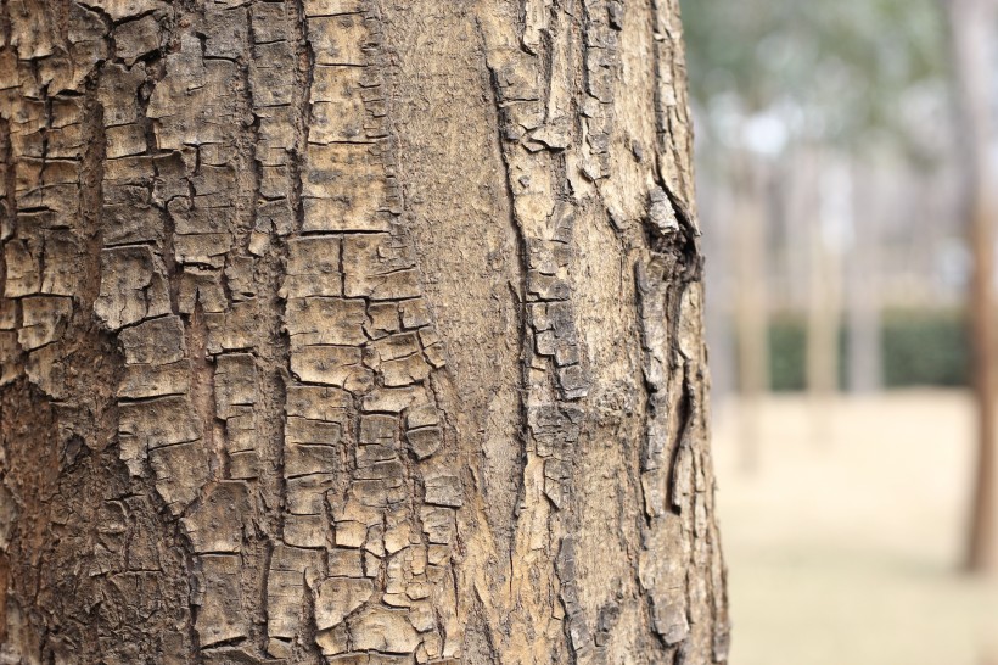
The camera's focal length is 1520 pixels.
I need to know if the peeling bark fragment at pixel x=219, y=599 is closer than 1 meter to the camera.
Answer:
yes
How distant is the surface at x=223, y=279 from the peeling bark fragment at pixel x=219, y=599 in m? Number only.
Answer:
0.150
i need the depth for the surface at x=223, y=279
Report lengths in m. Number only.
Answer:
0.712
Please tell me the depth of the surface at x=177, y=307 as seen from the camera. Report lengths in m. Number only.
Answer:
0.712
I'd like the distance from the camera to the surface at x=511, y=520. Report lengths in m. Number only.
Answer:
0.717
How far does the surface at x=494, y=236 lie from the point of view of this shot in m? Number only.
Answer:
0.716
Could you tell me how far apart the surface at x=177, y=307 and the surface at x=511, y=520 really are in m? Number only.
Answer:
0.187
